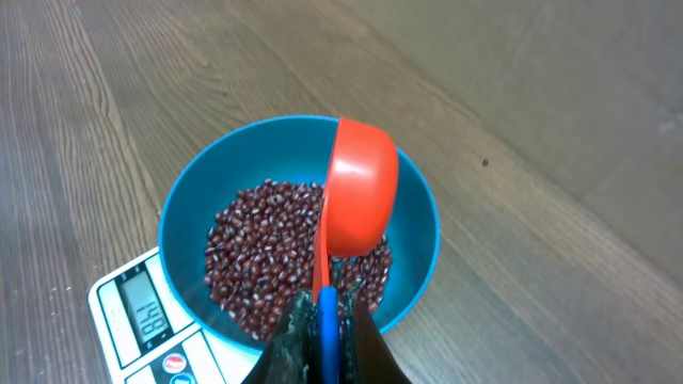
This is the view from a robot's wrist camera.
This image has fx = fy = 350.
(1) how much deeper in the frame is the surface at 112,52 than the surface at 353,177
Tell me briefly.
Solution: Around 14 inches deeper.
(2) how much deeper in the frame is the surface at 665,290 than the surface at 183,365
Tell me briefly.
Solution: Around 3 inches deeper.
(3) how much deeper in the frame is the surface at 54,251 than the surface at 406,186
Tell me briefly.
Solution: Around 2 inches deeper.
(4) Q: distance between the surface at 112,52 and the surface at 353,177? Tell me briefly.
Solution: Estimated: 20 inches.
(5) What distance separates the surface at 406,186 from the surface at 665,290? Tell me briefly.
Solution: That's roughly 11 inches.
(6) For this image, is the surface at 598,80 less than 8 inches away from the camera? True or false?
Solution: False.
(7) Find the real distance, not the image one, between the surface at 183,365 and the surface at 598,80. Tell me briefly.
Solution: Around 16 inches, point to point.
